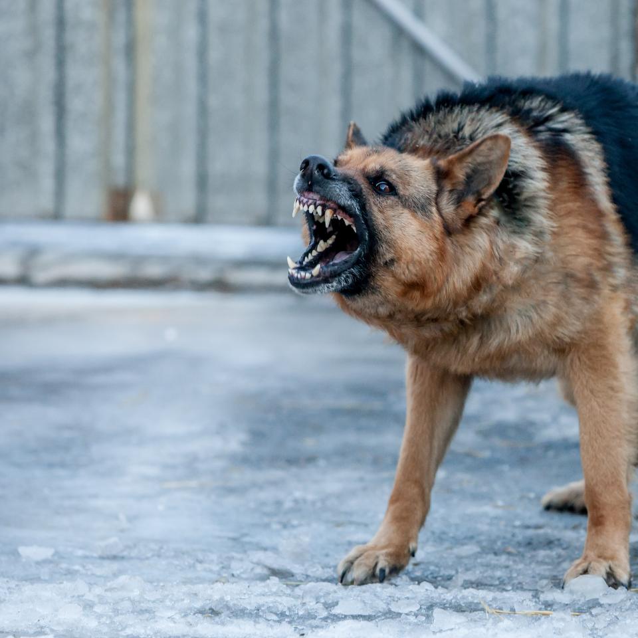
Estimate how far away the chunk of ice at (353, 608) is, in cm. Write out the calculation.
Opposite edges: (331, 611), (374, 611)
Actual size ≈ 10.4 cm
Size in the image = 374 - 331 = 43 px
Focal length ≈ 2310 px
Depth = focal length × actual size / size in the image = 2310 × 10.4 / 43 = 558.7 cm
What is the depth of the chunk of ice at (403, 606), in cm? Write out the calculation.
Opposite edges: (389, 606), (420, 606)
Actual size ≈ 7.6 cm
Size in the image = 420 - 389 = 31 px
Depth = focal length × actual size / size in the image = 2310 × 7.6 / 31 = 566.3 cm
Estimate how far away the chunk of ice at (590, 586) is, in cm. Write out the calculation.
Opposite edges: (564, 590), (607, 584)
Actual size ≈ 11.3 cm
Size in the image = √((607 - 564)² + (590 - 584)²) = 43 px
Depth = focal length × actual size / size in the image = 2310 × 11.3 / 43 = 607.0 cm
